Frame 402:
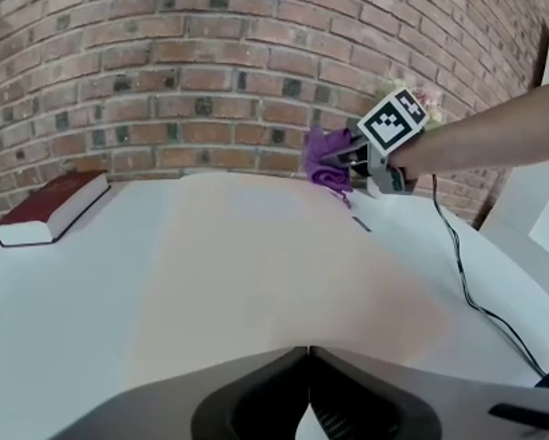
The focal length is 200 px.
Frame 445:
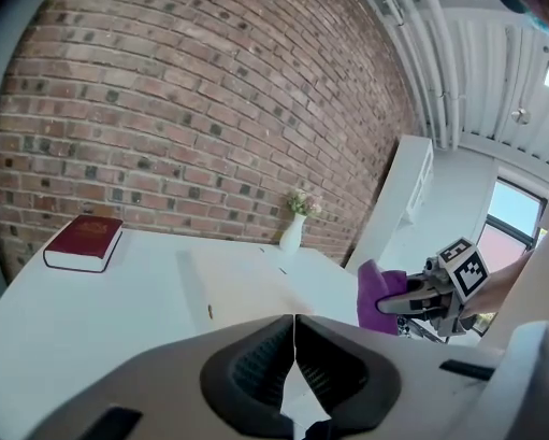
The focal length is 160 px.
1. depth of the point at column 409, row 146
112.5 cm
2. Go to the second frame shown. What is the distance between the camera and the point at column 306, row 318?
9.1 cm
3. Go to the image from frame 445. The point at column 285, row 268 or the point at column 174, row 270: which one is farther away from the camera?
the point at column 285, row 268
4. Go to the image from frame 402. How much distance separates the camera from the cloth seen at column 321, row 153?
39.5 cm
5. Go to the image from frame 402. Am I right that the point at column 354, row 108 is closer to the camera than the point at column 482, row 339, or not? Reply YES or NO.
NO
